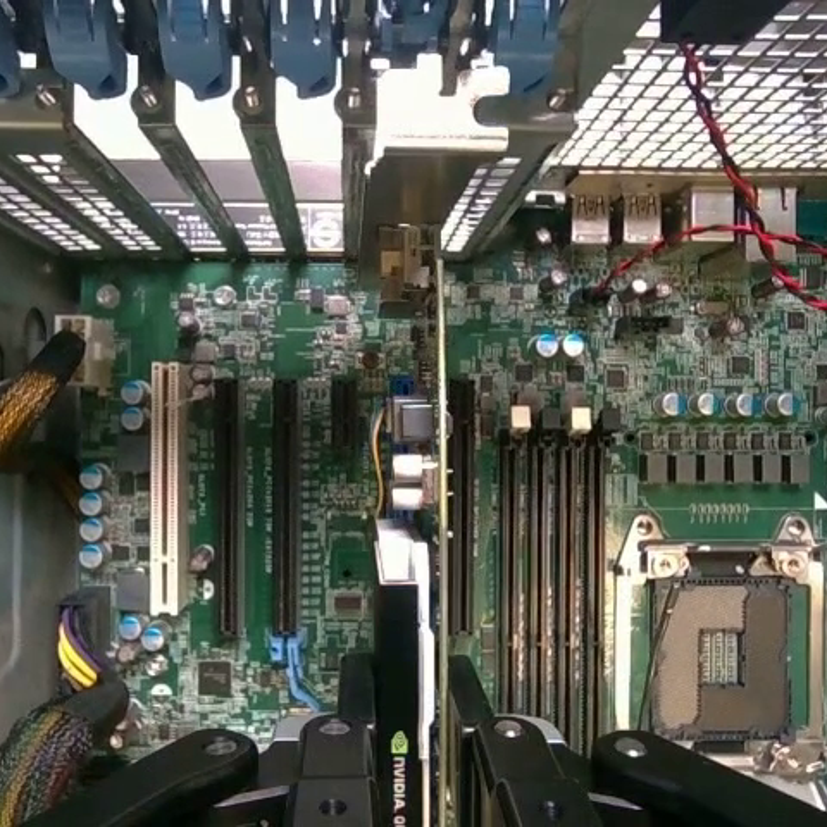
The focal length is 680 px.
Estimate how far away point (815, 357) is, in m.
0.25
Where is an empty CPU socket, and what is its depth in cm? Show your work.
Location: (712, 646)
Opposite edges: (720, 739), (725, 577)
Apparent size = sqrt((725 - 720)**2 + (739 - 577)**2) = 162 px
Actual size ~ 5.8 cm
Distance from the camera = focal length * actual size / apparent size = 680 * 5.8 / 162 = 24.3 cm
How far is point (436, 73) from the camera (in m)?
0.13
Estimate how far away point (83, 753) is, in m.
0.17
